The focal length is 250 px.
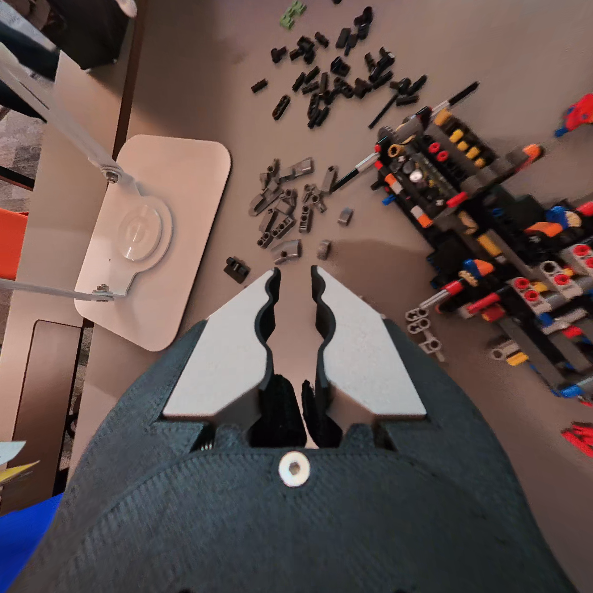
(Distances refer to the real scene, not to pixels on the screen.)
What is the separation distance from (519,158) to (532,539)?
0.508ft

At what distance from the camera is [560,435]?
0.496ft

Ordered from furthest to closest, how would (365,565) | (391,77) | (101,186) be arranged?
1. (101,186)
2. (391,77)
3. (365,565)

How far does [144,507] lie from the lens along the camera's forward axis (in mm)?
44

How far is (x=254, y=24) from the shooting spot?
0.262 meters

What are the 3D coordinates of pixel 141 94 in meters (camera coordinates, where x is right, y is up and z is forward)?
(-0.191, 0.250, 0.308)

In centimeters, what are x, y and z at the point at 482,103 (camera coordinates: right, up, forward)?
(13.8, 14.2, 18.4)

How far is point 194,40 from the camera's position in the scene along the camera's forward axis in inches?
11.35

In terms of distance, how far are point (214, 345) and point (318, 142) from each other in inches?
8.47

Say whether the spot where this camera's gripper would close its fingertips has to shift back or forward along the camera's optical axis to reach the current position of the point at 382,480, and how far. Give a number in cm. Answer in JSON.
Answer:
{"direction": "back", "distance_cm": 10.4}

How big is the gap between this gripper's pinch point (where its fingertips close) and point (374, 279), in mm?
76

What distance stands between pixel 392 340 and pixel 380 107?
21.7 centimetres

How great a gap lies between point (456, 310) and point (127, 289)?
0.313 meters

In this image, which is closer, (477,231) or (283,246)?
(477,231)

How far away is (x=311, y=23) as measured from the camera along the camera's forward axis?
0.239m

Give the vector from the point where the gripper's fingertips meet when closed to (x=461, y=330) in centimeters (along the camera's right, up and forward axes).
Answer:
(11.5, -3.9, 2.2)

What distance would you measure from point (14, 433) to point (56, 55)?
4.830 ft

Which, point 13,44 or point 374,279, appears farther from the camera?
point 13,44

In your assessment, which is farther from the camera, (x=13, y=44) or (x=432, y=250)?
(x=13, y=44)

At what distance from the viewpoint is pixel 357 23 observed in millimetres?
218

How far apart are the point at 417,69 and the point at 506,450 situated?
288mm

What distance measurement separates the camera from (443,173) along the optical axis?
161 mm

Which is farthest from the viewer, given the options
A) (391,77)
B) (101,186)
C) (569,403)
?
(101,186)

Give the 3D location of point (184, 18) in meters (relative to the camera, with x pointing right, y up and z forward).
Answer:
(-0.135, 0.333, 0.298)

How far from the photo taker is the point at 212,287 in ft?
0.805

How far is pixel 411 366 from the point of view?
7.5 cm

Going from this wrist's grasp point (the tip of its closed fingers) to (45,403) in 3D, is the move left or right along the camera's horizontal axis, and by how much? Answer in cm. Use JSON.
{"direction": "left", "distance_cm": 31.0}
